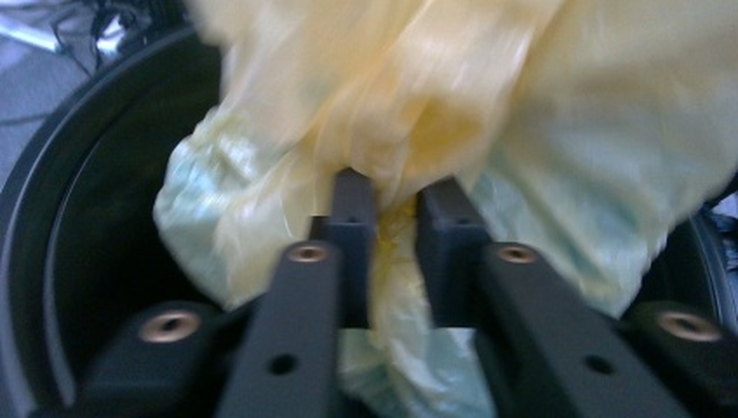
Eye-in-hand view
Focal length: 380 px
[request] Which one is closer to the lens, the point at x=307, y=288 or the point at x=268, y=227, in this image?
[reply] the point at x=307, y=288
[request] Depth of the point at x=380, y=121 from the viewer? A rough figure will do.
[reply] 97 mm
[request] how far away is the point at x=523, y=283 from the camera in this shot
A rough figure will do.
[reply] 70 mm
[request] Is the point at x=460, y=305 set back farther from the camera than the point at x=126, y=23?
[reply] no
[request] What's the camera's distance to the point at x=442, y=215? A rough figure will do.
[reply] 89 mm
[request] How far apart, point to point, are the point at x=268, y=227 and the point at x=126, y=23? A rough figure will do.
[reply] 1953 mm
